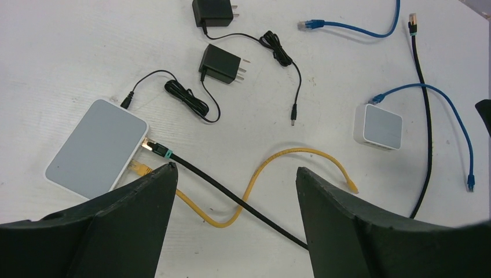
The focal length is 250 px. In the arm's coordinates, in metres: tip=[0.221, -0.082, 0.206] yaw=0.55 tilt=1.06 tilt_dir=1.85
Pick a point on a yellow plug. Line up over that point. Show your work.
Yellow plug: at (137, 167)
Where the gripper would land: (177, 169)
Offset right in the picture ≈ -0.051 m
Offset up in the picture ≈ 0.002 m
Picture right, in the arm's axes = (cos(yaw), sin(yaw)) = (cos(0.55), sin(0.55)) = (0.853, 0.523)
Picture up, in the arm's axes = (-sin(yaw), cos(yaw)) = (-0.523, 0.853)
Move = offset right × picture right + offset up × picture up = -0.051 × (0.853, 0.523) + 0.002 × (-0.523, 0.853) = (-0.045, -0.025) m
Target = tip + move = (0.221, -0.082) + (-0.045, -0.025) = (0.176, -0.107) m
Distance to move = √((-0.045)² + (-0.025)²) = 0.051 m
Lined up to begin with (within 0.02 m)? 0.051 ≥ 0.02, so no
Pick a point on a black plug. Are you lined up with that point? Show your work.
Black plug: at (220, 63)
Where the gripper would land: (177, 169)
Offset right in the picture ≈ 0.046 m
Offset up in the picture ≈ 0.143 m
Picture right, in the arm's axes = (cos(yaw), sin(yaw)) = (cos(0.55), sin(0.55)) = (0.853, 0.523)
Picture up, in the arm's axes = (-sin(yaw), cos(yaw)) = (-0.523, 0.853)
Move = offset right × picture right + offset up × picture up = 0.046 × (0.853, 0.523) + 0.143 × (-0.523, 0.853) = (-0.036, 0.146) m
Target = tip + move = (0.221, -0.082) + (-0.036, 0.146) = (0.185, 0.064) m
Distance to move = √((-0.036)² + 0.146²) = 0.150 m
Lined up (within 0.02 m)? 0.150 ≥ 0.02, so no
